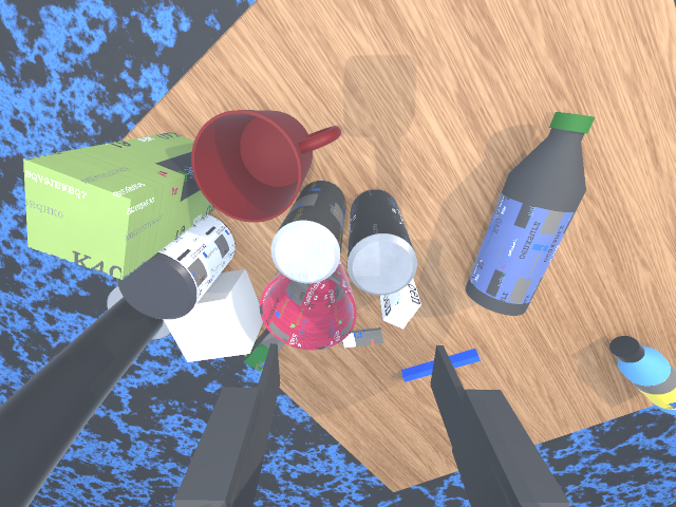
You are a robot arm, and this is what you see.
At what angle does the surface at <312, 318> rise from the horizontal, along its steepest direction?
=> 79°
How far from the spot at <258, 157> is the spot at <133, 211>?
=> 16 cm
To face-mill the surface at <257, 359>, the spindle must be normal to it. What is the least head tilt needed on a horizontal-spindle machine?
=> 89°
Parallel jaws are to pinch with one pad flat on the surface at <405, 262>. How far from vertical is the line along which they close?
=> 0°
